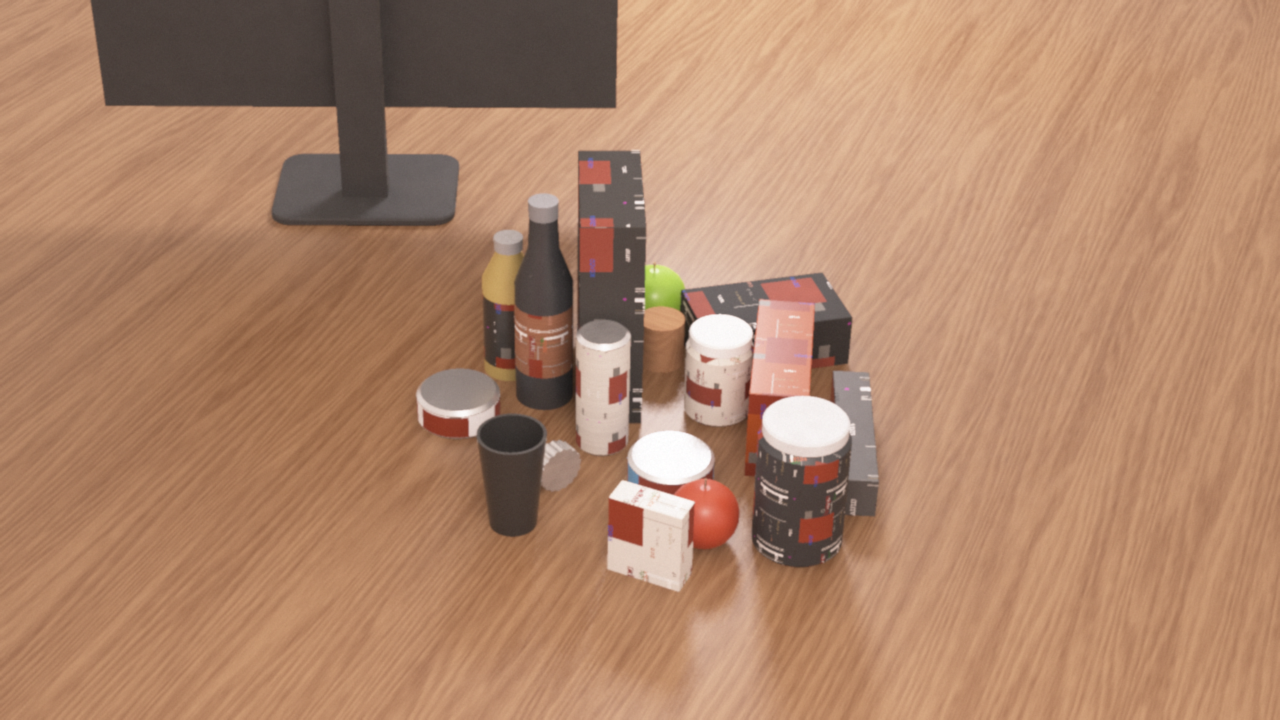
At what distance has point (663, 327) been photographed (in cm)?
208.5

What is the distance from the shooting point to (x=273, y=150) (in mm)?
2514

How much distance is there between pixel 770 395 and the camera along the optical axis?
1.90 metres

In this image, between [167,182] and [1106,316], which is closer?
[1106,316]

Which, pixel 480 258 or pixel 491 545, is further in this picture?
pixel 480 258

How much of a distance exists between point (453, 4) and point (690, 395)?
0.59 meters

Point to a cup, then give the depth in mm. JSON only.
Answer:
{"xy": [512, 471], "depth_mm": 1819}

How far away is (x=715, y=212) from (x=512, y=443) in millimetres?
629

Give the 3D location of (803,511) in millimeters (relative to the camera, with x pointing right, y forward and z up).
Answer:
(149, 1798, -138)

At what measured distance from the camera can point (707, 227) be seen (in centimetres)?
237.3

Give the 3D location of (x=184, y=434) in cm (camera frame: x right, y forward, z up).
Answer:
(-46.1, 199.7, -7.5)

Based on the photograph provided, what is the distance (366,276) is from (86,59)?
72.3cm

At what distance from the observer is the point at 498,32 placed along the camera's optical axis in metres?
2.31

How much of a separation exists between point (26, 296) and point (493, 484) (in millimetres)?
692

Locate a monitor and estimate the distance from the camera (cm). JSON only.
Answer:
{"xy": [360, 80], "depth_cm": 231.1}

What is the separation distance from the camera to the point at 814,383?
2099mm

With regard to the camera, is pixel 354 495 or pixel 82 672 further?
pixel 354 495

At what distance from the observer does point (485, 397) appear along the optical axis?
6.568 feet

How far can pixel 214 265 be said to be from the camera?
89.55 inches
